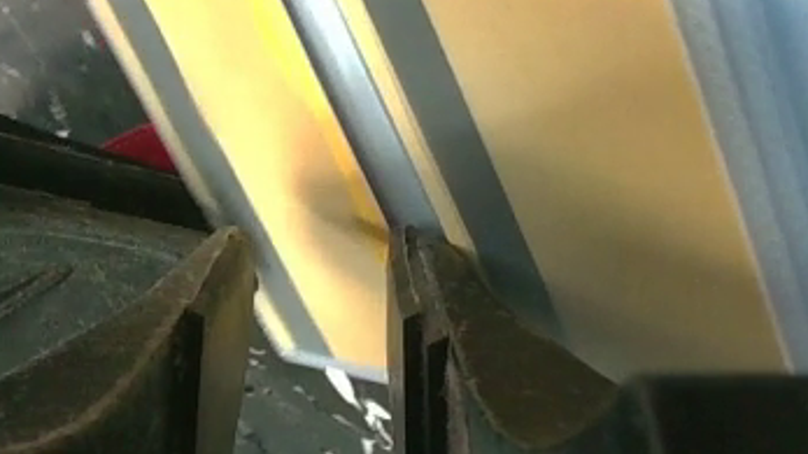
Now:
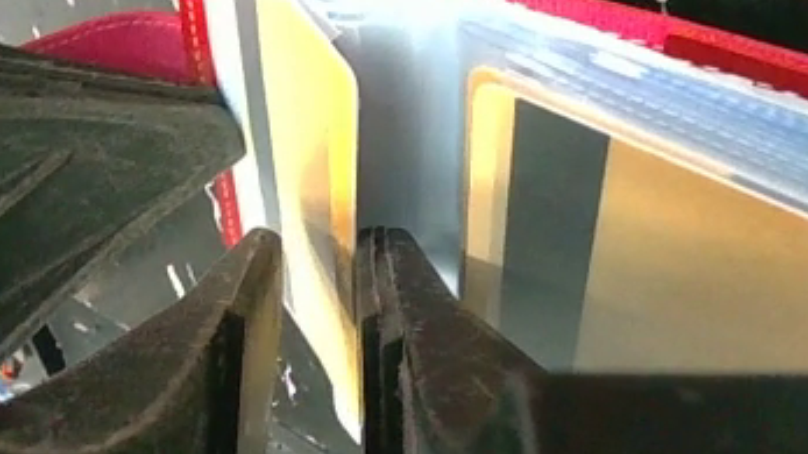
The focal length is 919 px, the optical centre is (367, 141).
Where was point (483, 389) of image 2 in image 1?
on the gripper
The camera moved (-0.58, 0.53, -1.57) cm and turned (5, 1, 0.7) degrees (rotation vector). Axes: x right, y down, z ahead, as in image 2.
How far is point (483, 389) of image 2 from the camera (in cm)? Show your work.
Same point in image 1: it moves with the camera, so can't triangulate
Estimated depth: about 8.1 cm
